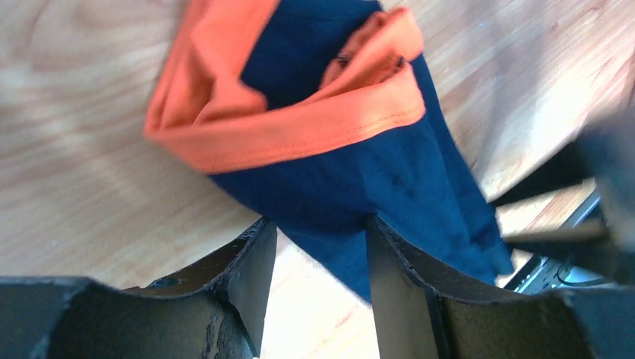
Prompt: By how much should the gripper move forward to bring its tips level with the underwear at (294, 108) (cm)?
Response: Approximately 1.2 cm

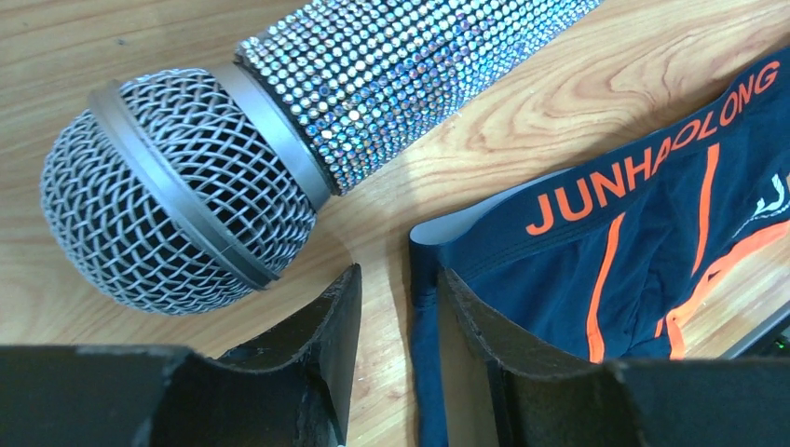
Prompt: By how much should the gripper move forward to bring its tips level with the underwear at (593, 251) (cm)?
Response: Approximately 3.5 cm

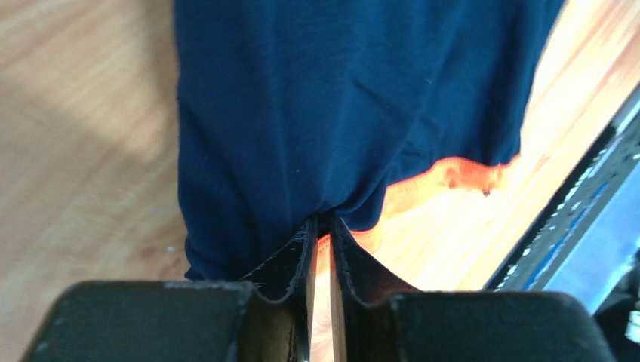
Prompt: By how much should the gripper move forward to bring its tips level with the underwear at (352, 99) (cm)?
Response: Approximately 2.9 cm

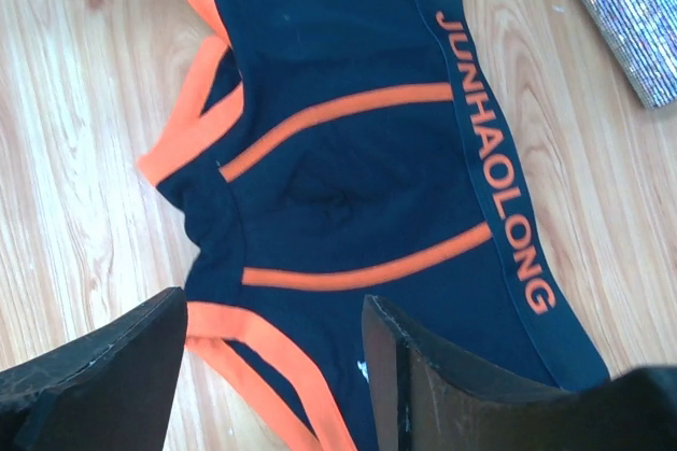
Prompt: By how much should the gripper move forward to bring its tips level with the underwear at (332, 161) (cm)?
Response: Approximately 13.7 cm

